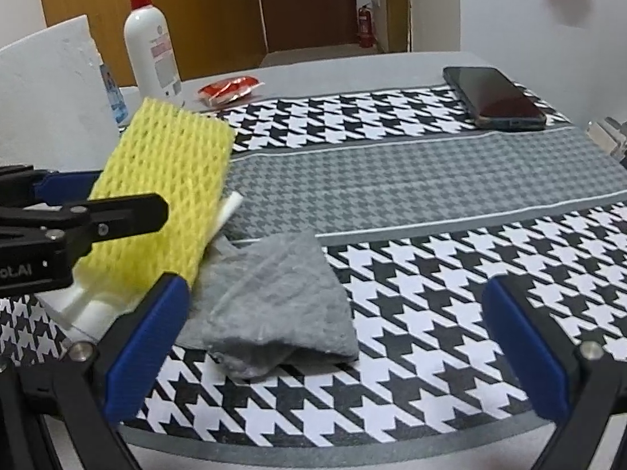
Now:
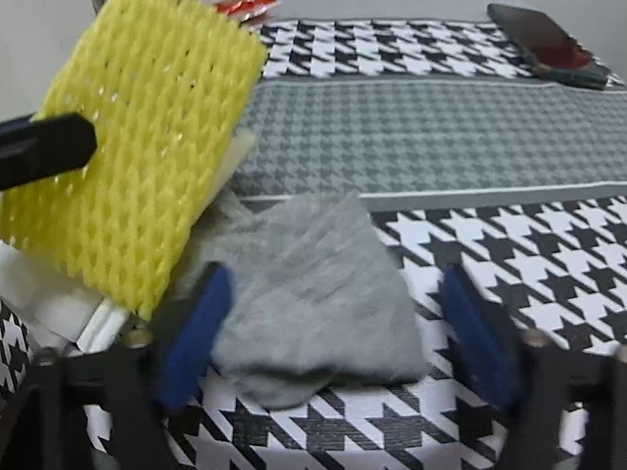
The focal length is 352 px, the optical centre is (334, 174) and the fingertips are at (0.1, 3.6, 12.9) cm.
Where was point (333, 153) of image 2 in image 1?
[301, 206]
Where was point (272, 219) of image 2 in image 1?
[252, 252]
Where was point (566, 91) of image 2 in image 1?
[505, 137]
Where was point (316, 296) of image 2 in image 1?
[276, 300]
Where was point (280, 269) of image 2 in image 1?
[252, 279]
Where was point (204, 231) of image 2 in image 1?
[204, 262]
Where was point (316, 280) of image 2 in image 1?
[277, 288]
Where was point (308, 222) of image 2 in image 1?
[275, 250]
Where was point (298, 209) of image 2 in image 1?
[271, 244]
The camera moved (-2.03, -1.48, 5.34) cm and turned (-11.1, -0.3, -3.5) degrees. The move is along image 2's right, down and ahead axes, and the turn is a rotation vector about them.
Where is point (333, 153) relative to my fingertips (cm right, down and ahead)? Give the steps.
Match in image 1: (301, 206)
Lens distortion: small
With the camera's turn undone = (301, 206) rotated by (11.1, 0.3, 3.5) degrees = (303, 136)
Disparity in x = 303 - 333 = -30 px
Pixels from centre = 303 - 334 = -31 px
Depth = (focal length · move right - pixels from centre · move ahead) / disparity = (352 · (-2.03) - (-31) · 5.34) / (-30) = (-714.56 - (-165.54)) / (-30) = -549.02 / (-30) = 18.3 cm
Right of the camera = (x - centre x) · depth / focal length = (333 - 334) · 18.3 / 352 = -0.1 cm
Down from the camera = (y - centre y) · depth / focal length = (153 - 174) · 18.3 / 352 = -1.1 cm
Offset = (right, down, depth) - fingertips = (-0.1, -1.1, 18.3) - (0.1, 3.6, 12.9) = (-0.2, -4.7, 5.4) cm
Between the fingers? no
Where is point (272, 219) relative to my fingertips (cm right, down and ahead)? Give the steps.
Match in image 1: (252, 252)
Lens distortion: small
With the camera's turn undone = (252, 252) rotated by (11.1, 0.3, 3.5) degrees = (253, 178)
Disparity in y = 178 - 219 = -41 px
Pixels from centre = 178 - 174 = 4 px
Depth = (focal length · move down - pixels from centre · move ahead) / disparity = (352 · (-1.48) - 4 · 5.34) / (-41) = (-520.96 - 21.36) / (-41) = -542.32 / (-41) = 13.2 cm
Right of the camera = (x - centre x) · depth / focal length = (272 - 334) · 13.2 / 352 = -2.3 cm
Down from the camera = (y - centre y) · depth / focal length = (219 - 174) · 13.2 / 352 = 1.7 cm
Offset = (right, down, depth) - fingertips = (-2.3, 1.7, 13.2) - (0.1, 3.6, 12.9) = (-2.4, -1.9, 0.3) cm
Between the fingers? maybe
